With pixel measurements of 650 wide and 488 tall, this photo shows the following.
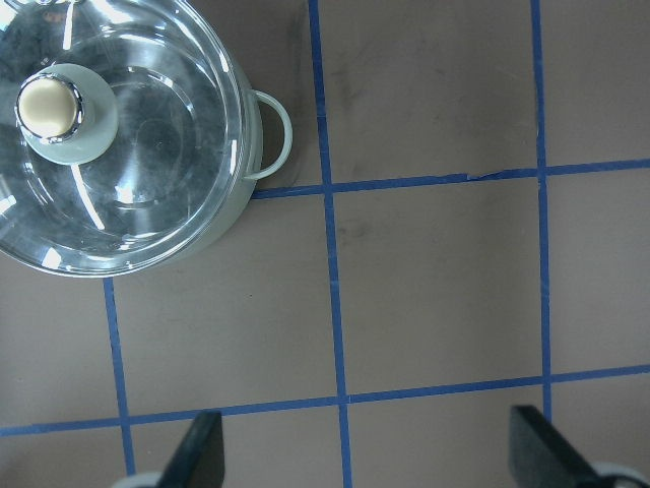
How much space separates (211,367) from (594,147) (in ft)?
1.596

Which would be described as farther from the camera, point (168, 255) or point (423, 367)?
point (423, 367)

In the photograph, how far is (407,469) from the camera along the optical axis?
0.545m

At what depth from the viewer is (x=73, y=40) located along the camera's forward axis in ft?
1.295

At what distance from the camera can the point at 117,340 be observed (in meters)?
0.513

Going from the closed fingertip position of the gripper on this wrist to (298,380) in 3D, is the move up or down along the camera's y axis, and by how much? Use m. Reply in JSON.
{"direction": "down", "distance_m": 0.097}

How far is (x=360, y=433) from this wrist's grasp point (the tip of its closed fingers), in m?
0.411

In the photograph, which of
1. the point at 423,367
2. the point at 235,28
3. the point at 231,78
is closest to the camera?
the point at 231,78

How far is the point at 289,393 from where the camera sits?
1.734 feet

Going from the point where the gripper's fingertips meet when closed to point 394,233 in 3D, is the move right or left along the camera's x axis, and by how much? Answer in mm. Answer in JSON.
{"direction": "right", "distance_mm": 59}

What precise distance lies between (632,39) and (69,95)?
0.547 m

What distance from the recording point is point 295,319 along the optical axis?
51.9 centimetres

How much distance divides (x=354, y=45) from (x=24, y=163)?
33.1cm

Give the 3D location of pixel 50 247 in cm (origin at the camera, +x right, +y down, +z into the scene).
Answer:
(-23.3, 0.6, 38.8)

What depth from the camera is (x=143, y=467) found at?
0.531 meters

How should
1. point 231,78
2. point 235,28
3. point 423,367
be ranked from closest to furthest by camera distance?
1. point 231,78
2. point 235,28
3. point 423,367

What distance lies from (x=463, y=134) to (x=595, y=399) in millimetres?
344

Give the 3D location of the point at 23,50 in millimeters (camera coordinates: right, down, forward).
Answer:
(-254, -157, 385)

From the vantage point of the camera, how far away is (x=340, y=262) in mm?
515

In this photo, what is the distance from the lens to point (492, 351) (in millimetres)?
533

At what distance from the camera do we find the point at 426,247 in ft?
1.696

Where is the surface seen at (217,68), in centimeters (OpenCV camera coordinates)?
(-9.1, -13.8, 37.5)

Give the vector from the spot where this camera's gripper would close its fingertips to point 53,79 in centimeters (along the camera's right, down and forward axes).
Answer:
(-18.9, -16.3, 13.9)

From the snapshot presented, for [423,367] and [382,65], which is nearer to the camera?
[382,65]

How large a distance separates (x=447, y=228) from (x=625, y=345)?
0.252m

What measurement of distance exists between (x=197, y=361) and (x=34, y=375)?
0.179 meters

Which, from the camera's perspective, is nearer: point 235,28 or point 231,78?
point 231,78
